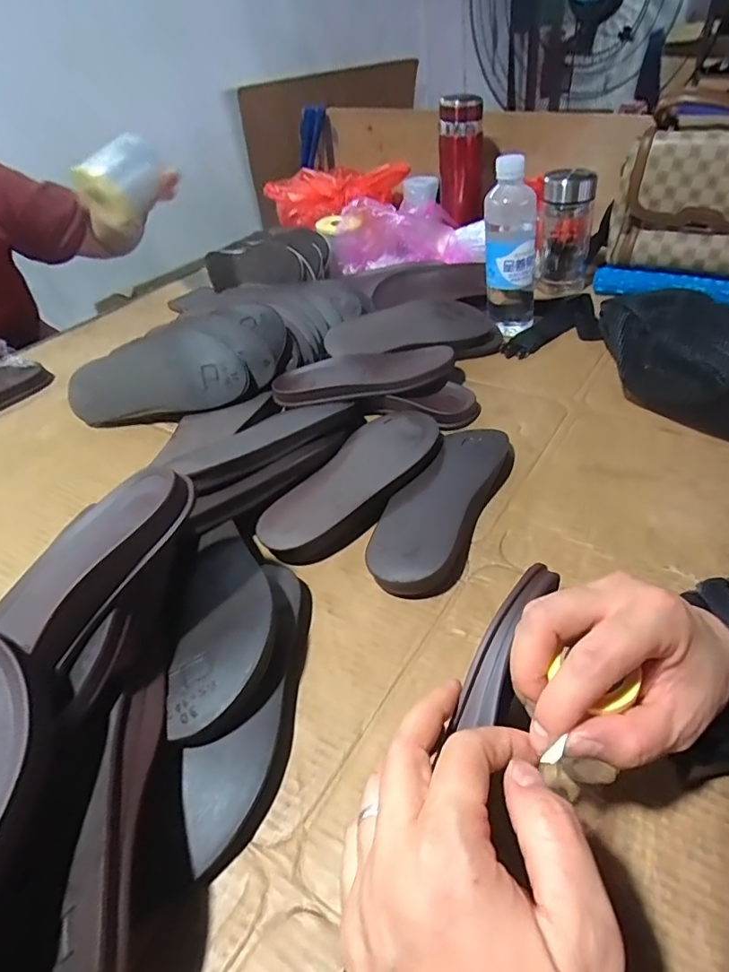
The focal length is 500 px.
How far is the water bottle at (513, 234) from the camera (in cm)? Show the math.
Opposite edges: (509, 154), (509, 339)
Physical size ≈ 23.6 cm
Size in pixels = 339 - 154 = 185 px
Distance from the camera = focal length · physical size / size in pixels = 500 · 23.6 / 185 = 63.8 cm
